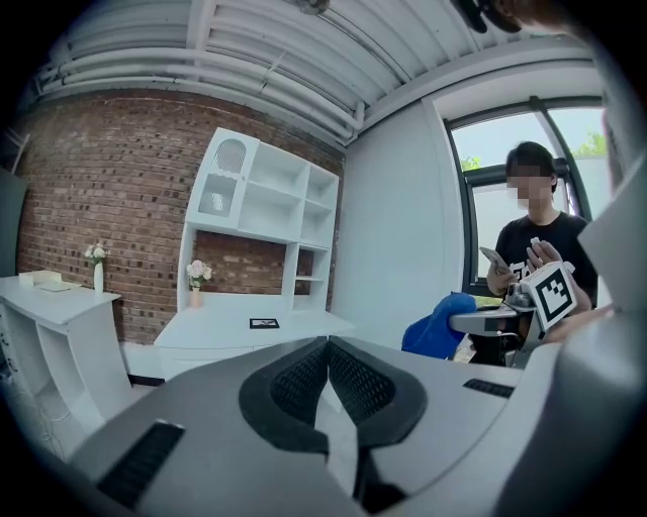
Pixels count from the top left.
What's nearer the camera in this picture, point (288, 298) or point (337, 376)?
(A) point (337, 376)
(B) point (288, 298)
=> (A) point (337, 376)
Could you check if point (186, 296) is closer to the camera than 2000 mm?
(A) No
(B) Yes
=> (B) Yes
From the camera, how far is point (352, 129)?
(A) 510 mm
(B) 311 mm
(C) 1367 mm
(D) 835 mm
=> (C) 1367 mm
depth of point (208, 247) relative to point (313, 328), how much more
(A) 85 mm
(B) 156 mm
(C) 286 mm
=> (B) 156 mm
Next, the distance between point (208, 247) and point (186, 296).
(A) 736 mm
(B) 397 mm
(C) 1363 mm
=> (B) 397 mm
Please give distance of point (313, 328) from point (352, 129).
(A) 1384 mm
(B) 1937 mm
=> (B) 1937 mm
